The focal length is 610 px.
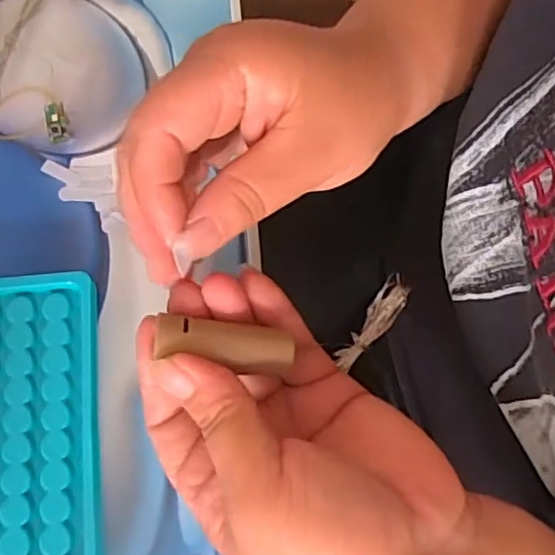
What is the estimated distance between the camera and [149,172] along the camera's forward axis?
0.18 m

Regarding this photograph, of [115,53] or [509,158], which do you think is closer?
[509,158]

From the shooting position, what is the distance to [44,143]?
29.9 centimetres

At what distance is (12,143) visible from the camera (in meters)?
0.30

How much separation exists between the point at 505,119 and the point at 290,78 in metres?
0.08

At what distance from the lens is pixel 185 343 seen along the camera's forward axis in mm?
209

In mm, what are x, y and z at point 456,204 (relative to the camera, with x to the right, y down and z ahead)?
(68, -29, 239)

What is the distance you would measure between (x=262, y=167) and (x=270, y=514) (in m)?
0.11

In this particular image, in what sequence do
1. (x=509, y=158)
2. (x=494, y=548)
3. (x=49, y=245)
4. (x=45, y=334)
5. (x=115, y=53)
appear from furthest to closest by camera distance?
1. (x=115, y=53)
2. (x=49, y=245)
3. (x=45, y=334)
4. (x=509, y=158)
5. (x=494, y=548)

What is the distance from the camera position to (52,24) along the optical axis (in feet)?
1.05

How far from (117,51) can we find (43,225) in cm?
10.8

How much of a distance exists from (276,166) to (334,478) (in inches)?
3.94

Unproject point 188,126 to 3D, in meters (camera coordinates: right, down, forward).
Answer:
(-0.028, -0.048, 0.185)

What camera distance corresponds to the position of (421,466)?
21.0cm

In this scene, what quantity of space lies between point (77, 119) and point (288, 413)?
0.610 feet

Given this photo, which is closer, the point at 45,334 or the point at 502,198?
the point at 502,198

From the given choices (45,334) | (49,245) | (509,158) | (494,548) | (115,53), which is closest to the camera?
(494,548)

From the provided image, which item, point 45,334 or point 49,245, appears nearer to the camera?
point 45,334

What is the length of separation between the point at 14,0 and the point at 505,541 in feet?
1.14

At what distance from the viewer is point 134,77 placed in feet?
1.03

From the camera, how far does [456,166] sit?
0.23 meters

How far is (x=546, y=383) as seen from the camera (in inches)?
8.30

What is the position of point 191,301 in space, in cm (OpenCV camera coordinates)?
(-3.2, 0.9, 22.0)
